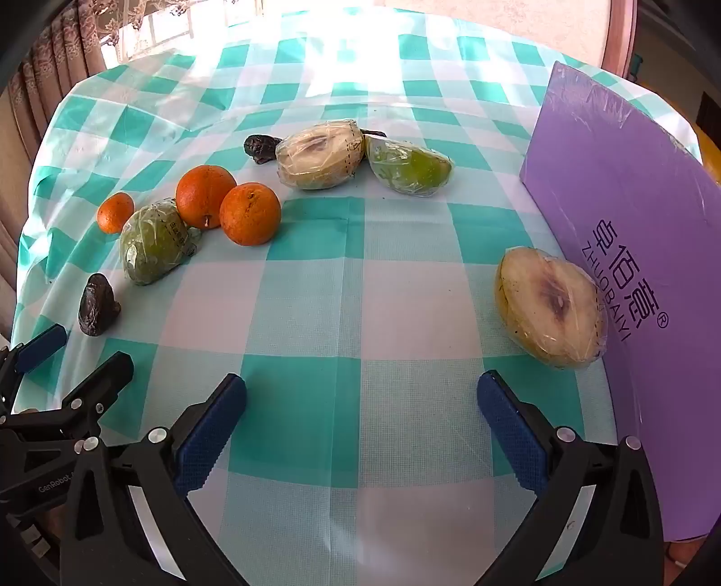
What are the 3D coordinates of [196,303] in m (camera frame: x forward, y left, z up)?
(0.138, 0.094, -0.002)

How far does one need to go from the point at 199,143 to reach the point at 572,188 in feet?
1.272

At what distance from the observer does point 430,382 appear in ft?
0.377

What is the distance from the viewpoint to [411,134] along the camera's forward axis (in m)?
0.248

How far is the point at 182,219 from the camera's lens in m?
0.149

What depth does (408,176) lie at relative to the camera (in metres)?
0.156

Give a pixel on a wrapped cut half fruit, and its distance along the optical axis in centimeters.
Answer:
(550, 307), 10.1 centimeters

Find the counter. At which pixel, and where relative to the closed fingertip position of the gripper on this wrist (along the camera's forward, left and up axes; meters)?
[316,280], offset (0.016, 0.025, 0.047)

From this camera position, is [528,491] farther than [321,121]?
No

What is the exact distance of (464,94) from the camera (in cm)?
32.8

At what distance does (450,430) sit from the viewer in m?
0.103

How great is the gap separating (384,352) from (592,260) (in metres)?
0.131

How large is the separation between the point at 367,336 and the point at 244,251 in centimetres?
9.3

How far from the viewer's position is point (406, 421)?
10.6 cm

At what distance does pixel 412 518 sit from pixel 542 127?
0.856ft

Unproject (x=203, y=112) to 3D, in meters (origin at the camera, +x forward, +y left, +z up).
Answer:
(0.314, 0.251, 0.296)

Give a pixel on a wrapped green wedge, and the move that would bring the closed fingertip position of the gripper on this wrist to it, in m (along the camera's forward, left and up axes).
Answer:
(408,167), offset (0.022, -0.027, 0.115)

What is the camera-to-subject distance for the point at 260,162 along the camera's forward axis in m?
0.215

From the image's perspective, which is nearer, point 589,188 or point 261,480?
point 261,480

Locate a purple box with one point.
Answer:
[631,217]

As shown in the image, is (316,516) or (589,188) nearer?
(316,516)
